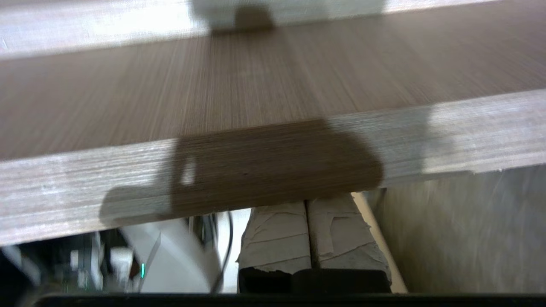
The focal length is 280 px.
Find the depth of the surface at [306, 190]. I need it in mm. No need to be exact.
106 mm
I'd like the distance from the camera to the surface at [355, 171]. I need it in mm. No need to be exact.
101 mm
Estimate the distance that separates the surface at [355, 171] and the surface at [306, 190]. I need it in mm. No need to be exact.
20 mm
